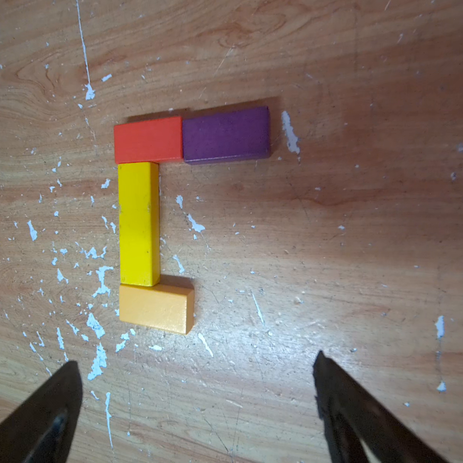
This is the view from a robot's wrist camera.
Along whichever side is longest, how long is the purple block at (225,137)?
a. 126 mm b. 59 mm
Answer: b
